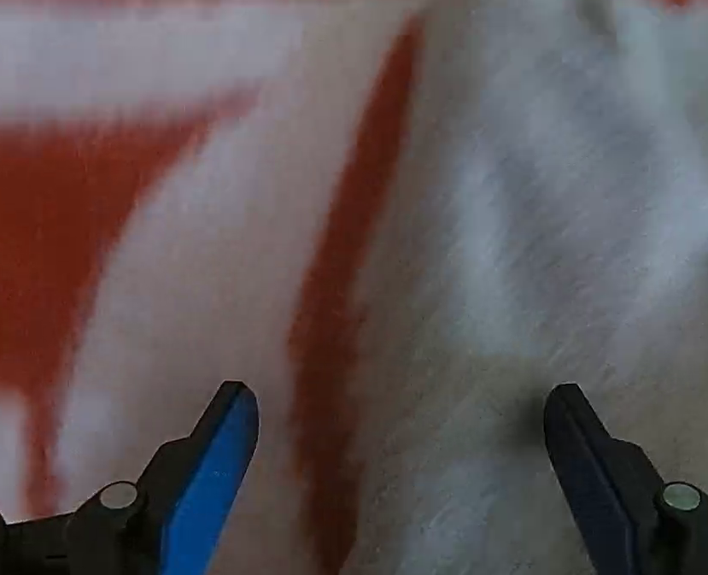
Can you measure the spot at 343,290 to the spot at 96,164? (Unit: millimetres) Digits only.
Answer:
75
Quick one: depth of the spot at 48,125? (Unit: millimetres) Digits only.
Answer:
129
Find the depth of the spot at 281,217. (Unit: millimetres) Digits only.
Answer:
127
